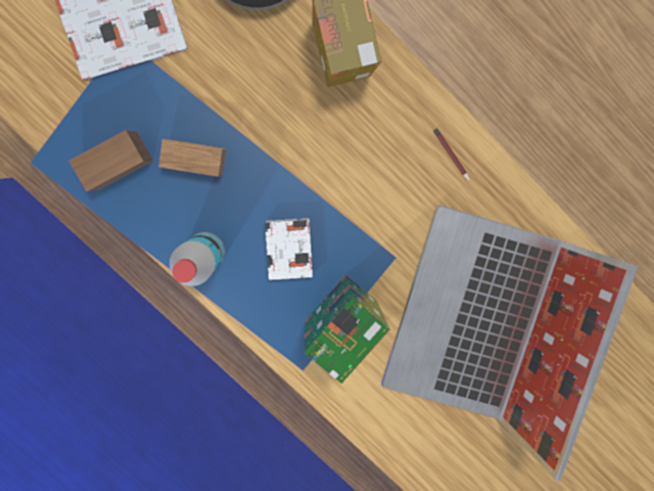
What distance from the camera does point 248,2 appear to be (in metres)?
0.934

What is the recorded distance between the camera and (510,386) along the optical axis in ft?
3.407

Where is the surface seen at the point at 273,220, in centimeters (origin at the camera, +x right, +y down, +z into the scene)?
(-8.3, -3.9, 99.9)

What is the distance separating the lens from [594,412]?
106.2 cm

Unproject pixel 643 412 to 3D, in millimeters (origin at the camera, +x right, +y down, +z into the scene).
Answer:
(520, 275, 1064)

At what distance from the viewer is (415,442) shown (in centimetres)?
106.1

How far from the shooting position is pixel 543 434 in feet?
3.017

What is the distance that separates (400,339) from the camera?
3.356ft

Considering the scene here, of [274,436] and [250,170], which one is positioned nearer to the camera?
[250,170]

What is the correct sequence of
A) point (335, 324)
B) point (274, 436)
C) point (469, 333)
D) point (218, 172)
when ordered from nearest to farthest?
point (335, 324)
point (218, 172)
point (469, 333)
point (274, 436)

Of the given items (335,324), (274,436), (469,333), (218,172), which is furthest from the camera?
(274,436)

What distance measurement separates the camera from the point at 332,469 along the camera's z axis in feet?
6.488

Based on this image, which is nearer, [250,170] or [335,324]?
[335,324]

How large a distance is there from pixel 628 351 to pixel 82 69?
0.957 metres

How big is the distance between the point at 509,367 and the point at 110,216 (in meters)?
0.669

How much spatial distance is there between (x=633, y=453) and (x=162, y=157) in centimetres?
89.3

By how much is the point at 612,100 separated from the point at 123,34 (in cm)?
143.2

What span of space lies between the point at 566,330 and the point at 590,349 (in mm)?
65

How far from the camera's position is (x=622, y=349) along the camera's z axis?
3.437 feet

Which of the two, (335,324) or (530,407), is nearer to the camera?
(335,324)

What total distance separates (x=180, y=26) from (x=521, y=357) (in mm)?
730

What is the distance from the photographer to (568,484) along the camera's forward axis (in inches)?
42.45

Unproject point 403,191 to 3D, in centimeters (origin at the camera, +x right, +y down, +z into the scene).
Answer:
(11.8, -8.3, 100.2)
